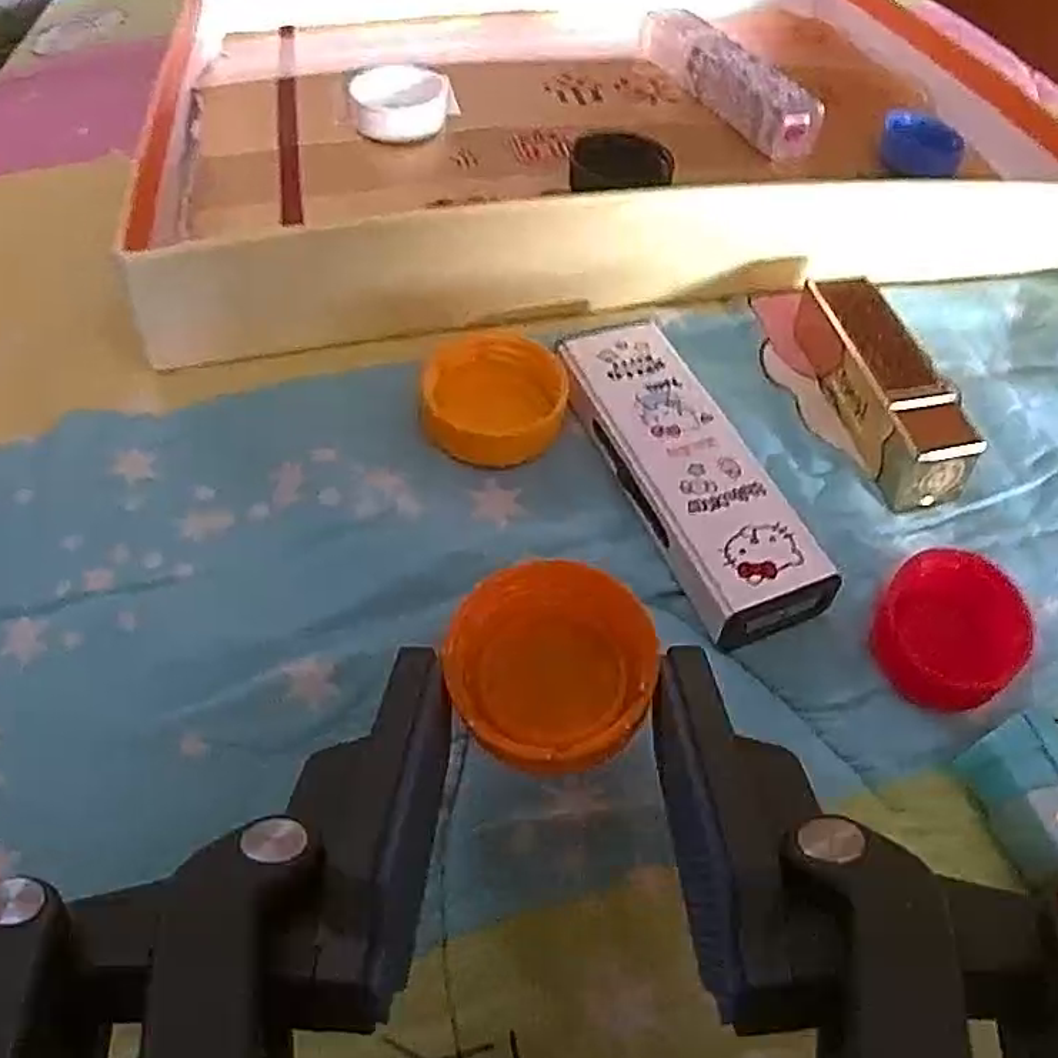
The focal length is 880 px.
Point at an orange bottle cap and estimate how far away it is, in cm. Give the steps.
Position in the image: (551, 664)
Opposite edges: (525, 562), (582, 771)
Size in the image = sqrt((582 - 525)^2 + (771 - 562)^2) = 217 px
Real size ≈ 3.1 cm
Depth = focal length * real size / size in the image = 880 * 3.1 / 217 = 12.6 cm
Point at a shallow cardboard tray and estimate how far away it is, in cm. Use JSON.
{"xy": [623, 293], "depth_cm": 21.1}
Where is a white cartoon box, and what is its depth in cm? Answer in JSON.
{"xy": [701, 479], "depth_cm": 16.6}
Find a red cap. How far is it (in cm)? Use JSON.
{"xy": [951, 628], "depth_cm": 14.8}
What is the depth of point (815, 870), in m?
0.074
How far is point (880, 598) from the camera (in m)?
0.160
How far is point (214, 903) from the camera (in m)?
0.067
